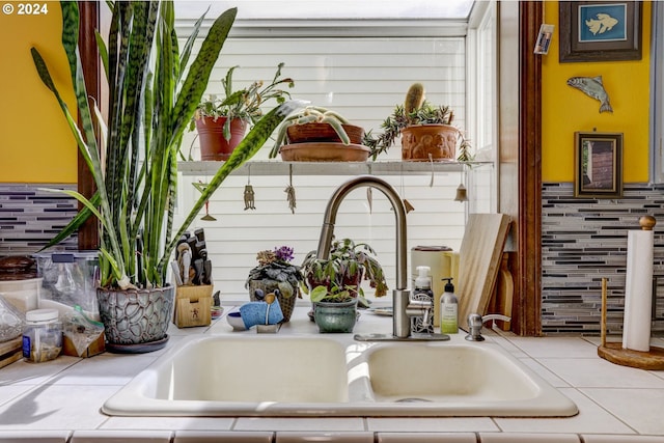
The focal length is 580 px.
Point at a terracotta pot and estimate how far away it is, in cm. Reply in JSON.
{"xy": [324, 153], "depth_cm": 167.2}
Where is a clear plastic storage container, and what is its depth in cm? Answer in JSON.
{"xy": [42, 335], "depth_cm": 133.8}
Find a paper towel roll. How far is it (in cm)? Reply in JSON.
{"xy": [638, 291], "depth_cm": 131.9}
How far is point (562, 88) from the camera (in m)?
1.539
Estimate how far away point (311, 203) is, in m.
1.950
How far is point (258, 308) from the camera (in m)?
1.555
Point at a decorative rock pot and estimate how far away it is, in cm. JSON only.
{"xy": [136, 317], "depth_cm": 137.9}
